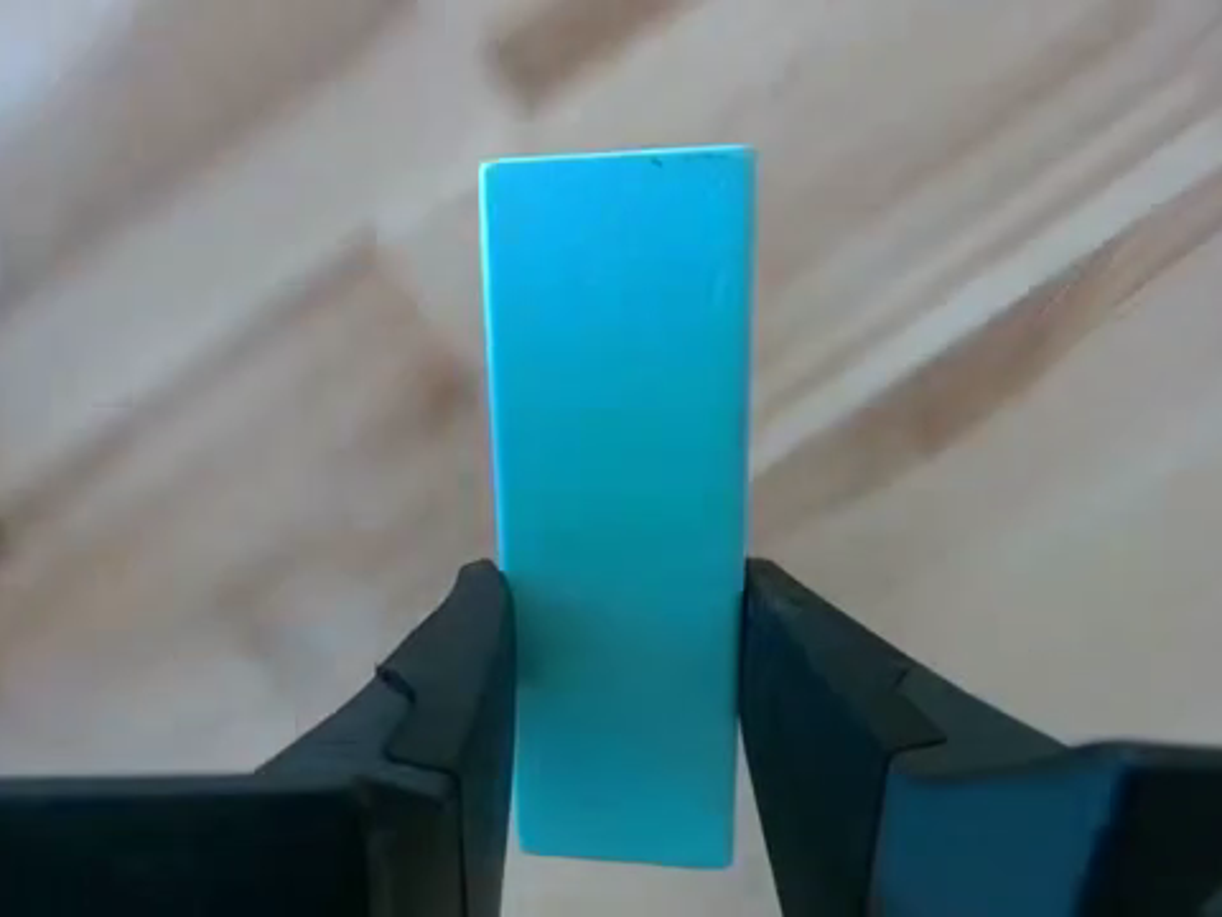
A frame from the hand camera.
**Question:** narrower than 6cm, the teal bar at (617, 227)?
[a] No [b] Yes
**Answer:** b

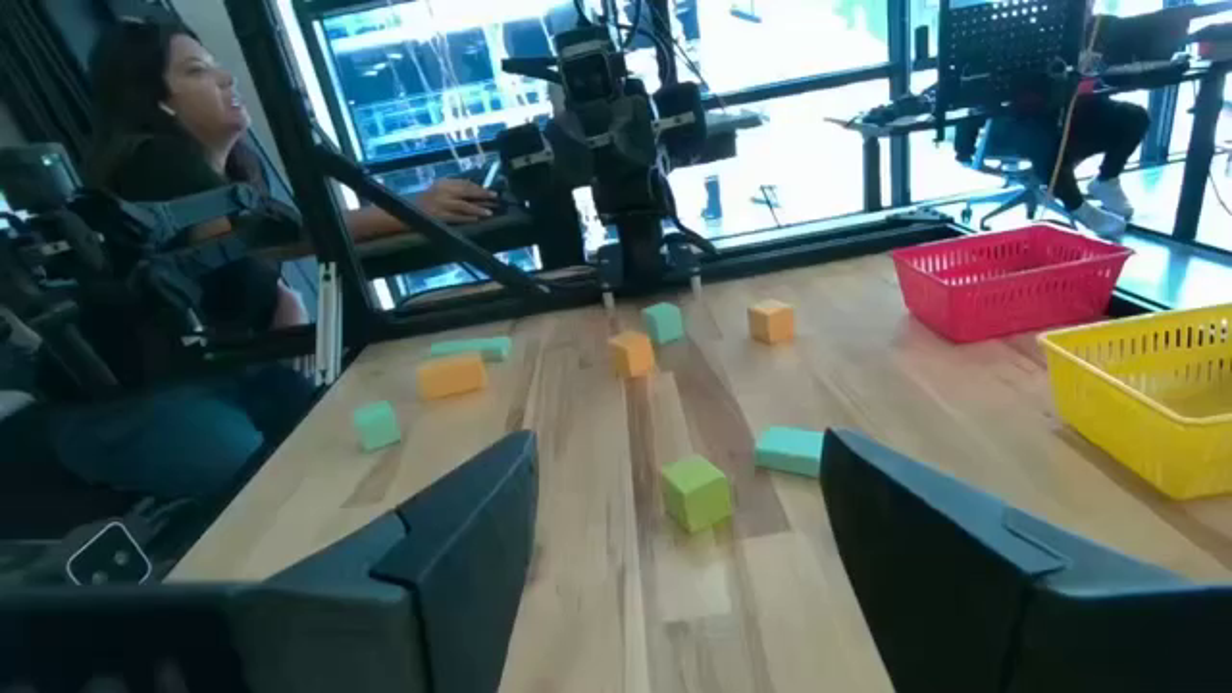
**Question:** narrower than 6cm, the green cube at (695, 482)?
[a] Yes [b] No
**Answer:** a

